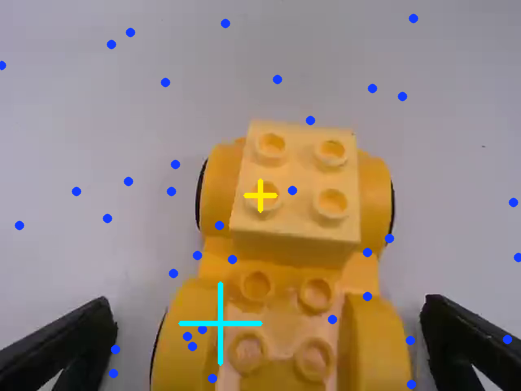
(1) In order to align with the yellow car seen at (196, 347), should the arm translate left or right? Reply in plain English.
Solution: It's left for the yellow car seen at (196, 347).
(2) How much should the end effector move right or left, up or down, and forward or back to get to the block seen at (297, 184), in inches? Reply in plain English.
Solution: Roughly 0.3 inches to the right, 1.6 inches up and 0.2 inches forward.
